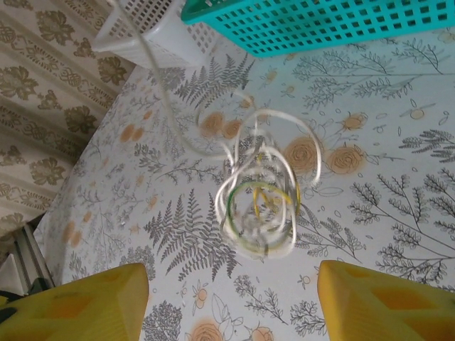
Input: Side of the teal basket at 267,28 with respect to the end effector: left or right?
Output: right
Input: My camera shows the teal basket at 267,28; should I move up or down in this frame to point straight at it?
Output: up
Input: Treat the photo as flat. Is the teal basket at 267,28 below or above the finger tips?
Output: above
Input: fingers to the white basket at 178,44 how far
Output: 0.374 meters
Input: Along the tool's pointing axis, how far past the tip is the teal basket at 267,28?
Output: 0.258 meters
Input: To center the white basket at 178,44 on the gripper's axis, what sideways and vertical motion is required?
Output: 0.071 meters to the left / 0.068 meters up
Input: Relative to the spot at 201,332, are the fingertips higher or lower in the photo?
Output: higher
